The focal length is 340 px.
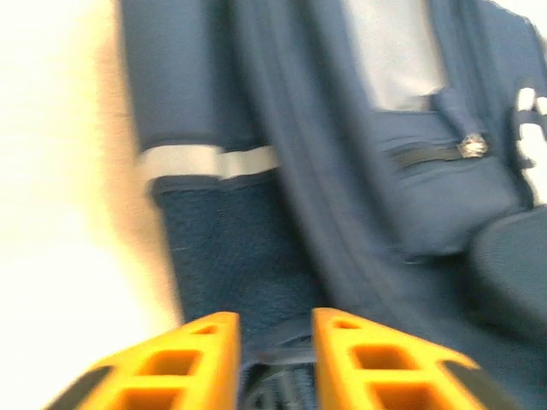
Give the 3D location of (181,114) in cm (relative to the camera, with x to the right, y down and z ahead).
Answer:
(-3.2, -3.2, 12.0)

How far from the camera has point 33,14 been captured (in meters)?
0.129

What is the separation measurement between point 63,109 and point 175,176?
0.057 meters

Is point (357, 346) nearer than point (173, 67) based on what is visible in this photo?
Yes

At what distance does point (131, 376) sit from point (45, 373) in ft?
0.281

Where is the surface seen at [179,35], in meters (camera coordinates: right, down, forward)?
(-0.034, -0.062, 0.122)

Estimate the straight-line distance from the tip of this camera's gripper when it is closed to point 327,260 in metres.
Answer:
0.049

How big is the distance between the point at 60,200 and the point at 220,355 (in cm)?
9.7

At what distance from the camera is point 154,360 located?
7.1 cm

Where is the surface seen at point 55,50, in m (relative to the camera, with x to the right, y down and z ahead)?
(-0.085, -0.061, 0.131)

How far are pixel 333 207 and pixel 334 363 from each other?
77 millimetres

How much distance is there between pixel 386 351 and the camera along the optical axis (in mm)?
72

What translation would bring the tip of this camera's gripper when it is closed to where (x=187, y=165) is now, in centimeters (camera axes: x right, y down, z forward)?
(-3.1, -4.9, 2.6)

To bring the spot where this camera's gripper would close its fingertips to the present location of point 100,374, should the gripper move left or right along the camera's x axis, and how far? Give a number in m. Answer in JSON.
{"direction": "left", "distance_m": 0.034}

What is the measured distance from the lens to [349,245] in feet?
0.444

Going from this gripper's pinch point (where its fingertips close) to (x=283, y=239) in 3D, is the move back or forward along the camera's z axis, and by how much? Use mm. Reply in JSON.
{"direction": "forward", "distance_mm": 47}

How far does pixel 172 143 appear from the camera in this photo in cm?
11.8

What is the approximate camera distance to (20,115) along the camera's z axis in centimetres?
12.2

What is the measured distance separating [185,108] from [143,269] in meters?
0.071

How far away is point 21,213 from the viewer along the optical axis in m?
0.120

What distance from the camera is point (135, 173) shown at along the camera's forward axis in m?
0.146

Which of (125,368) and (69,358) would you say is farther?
(69,358)

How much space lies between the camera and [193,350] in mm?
71

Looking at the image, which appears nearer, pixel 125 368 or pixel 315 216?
pixel 125 368

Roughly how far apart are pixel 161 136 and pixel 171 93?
16 millimetres
